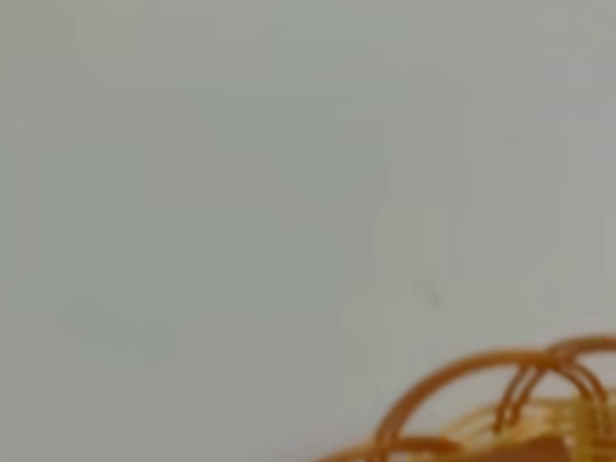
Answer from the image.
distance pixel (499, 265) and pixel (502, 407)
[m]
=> roughly 0.042m
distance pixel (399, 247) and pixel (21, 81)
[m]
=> roughly 0.120m
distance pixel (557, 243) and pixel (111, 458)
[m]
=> roughly 0.127m
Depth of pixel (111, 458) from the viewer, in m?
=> roughly 0.310m
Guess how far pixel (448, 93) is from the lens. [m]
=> roughly 0.348m
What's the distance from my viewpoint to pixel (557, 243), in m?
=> roughly 0.327m
